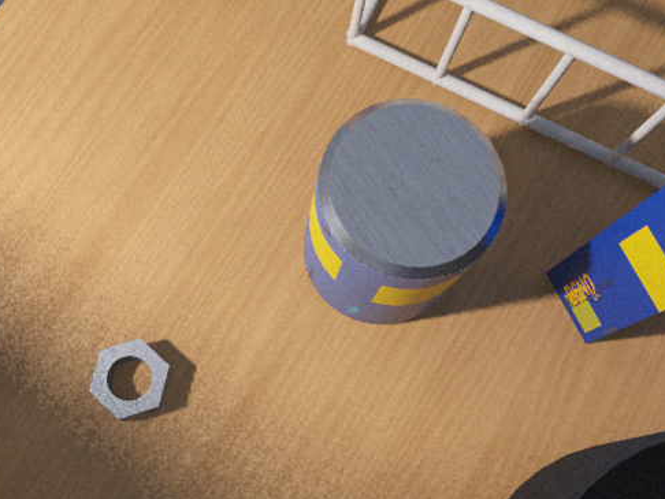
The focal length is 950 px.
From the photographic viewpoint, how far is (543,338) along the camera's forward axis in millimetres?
467

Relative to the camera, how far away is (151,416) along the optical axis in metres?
0.442

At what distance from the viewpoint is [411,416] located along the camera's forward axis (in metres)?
0.453

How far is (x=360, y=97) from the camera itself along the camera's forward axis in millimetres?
490

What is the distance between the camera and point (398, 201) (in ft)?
1.187
